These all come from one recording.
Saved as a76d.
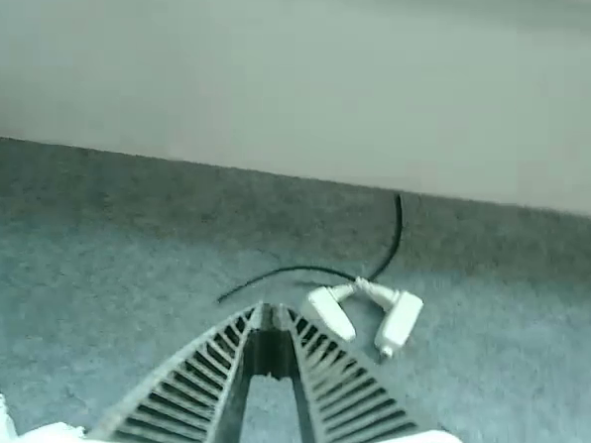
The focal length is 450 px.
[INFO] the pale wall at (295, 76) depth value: 38.7 cm
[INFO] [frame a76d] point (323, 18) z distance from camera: 34.2 cm
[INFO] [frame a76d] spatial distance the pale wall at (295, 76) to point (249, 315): 31.0 cm
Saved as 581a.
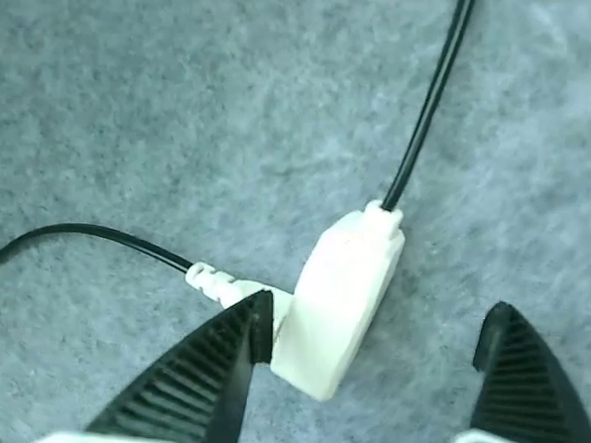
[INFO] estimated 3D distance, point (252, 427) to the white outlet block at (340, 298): 8.6 cm
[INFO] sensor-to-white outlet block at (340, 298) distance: 12.2 cm
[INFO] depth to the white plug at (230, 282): 15.5 cm
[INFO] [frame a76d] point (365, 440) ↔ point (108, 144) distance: 47.8 cm
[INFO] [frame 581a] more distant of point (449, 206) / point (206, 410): point (449, 206)
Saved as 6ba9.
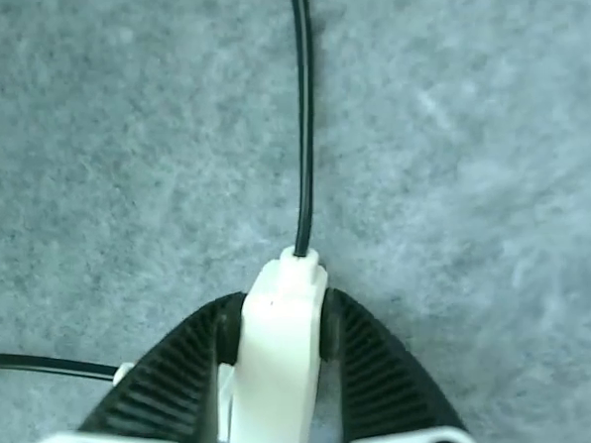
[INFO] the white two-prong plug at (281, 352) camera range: 11.3 cm
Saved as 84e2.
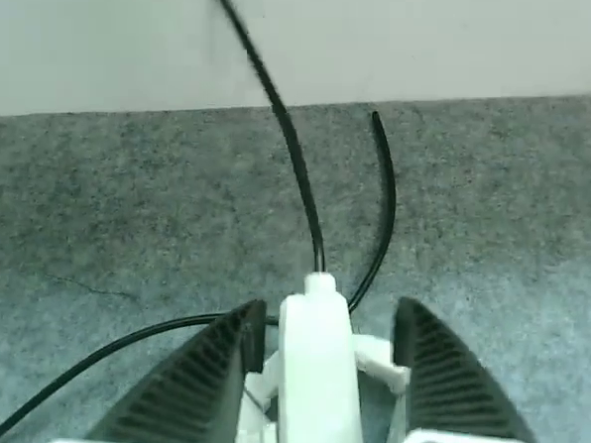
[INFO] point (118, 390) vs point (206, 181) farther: point (206, 181)
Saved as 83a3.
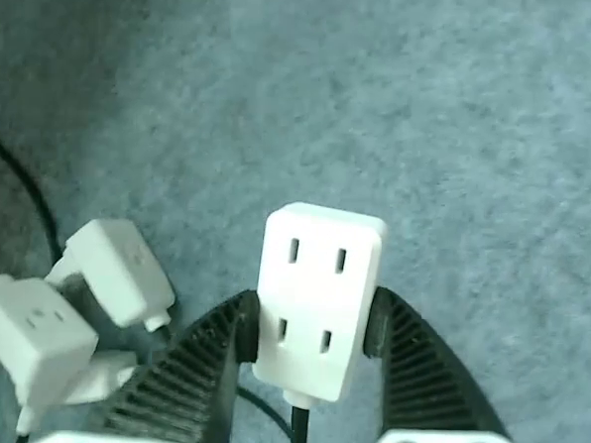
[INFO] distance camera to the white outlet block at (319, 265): 11.8 cm
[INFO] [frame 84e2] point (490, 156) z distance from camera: 23.0 cm
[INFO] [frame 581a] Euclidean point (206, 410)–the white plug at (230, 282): 7.3 cm
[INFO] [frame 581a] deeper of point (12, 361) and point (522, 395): point (12, 361)
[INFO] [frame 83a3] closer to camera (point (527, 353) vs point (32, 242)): point (527, 353)
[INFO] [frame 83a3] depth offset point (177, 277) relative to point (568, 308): 5.6 cm
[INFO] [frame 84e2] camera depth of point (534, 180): 22.1 cm
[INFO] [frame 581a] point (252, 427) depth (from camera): 17.7 cm
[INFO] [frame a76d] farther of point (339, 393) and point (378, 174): point (378, 174)
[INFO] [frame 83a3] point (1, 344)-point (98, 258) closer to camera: point (1, 344)
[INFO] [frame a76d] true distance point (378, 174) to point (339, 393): 39.3 cm
